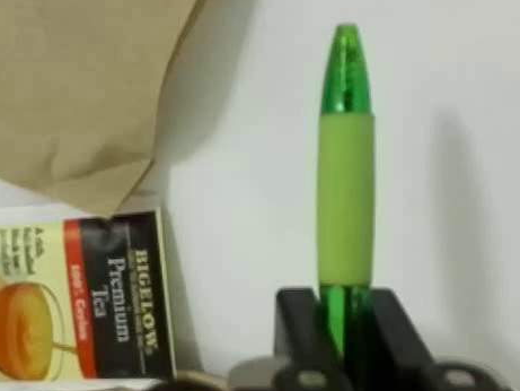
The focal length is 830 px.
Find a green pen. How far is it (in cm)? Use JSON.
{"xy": [346, 194], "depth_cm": 15.7}
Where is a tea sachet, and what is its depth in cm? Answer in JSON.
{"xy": [64, 297], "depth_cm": 22.9}
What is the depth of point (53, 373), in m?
0.237
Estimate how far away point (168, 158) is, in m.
0.219
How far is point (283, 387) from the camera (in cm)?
12.7
